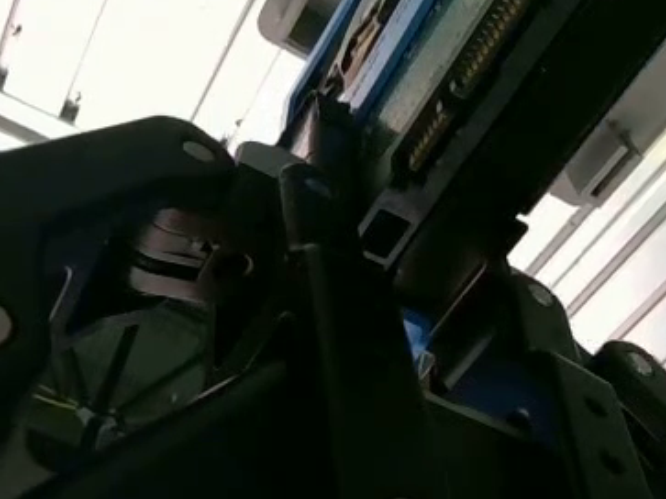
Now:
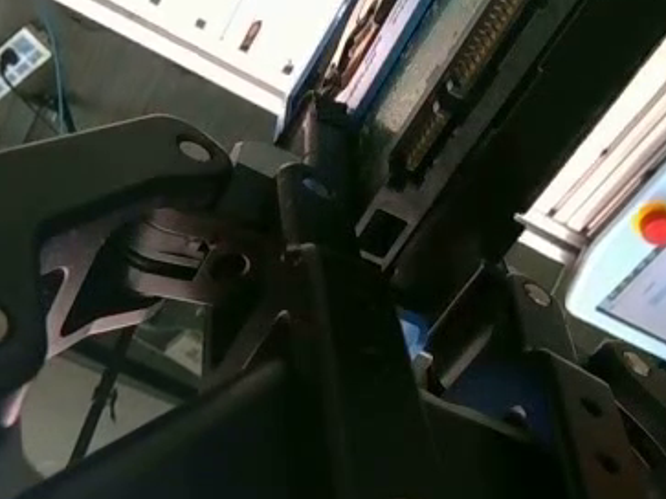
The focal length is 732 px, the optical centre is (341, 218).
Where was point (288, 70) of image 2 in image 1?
hidden
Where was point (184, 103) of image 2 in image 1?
hidden
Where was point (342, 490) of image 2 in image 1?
on the gripper
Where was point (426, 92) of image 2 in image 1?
moved
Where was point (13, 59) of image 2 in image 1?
out of view
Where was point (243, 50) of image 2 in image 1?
hidden
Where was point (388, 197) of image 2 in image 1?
moved
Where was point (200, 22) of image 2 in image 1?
hidden
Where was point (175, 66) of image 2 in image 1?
hidden
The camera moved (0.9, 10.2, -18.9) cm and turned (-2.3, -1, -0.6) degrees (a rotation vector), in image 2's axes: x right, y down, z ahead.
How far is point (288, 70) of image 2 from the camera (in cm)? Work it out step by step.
In image 1: hidden, so can't triangulate
Depth: about 61.4 cm
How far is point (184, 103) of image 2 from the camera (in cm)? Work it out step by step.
In image 1: hidden, so can't triangulate
Depth: about 155.1 cm
